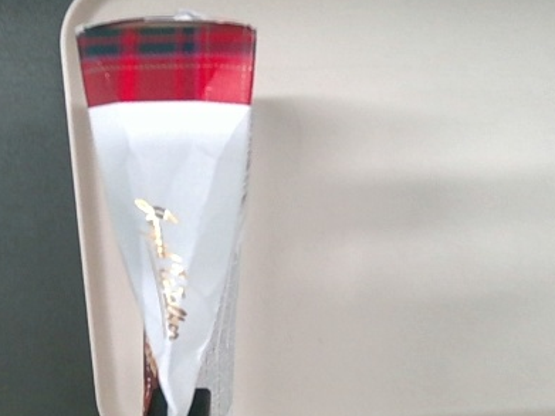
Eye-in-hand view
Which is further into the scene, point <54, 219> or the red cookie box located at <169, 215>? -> point <54, 219>
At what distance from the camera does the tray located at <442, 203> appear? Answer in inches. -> 12.7 inches
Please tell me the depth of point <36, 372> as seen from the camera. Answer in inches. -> 12.1 inches
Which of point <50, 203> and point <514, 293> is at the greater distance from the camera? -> point <514, 293>
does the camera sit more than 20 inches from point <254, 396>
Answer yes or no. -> no
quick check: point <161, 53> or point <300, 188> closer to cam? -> point <161, 53>
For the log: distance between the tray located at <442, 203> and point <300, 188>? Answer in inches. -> 3.2 inches
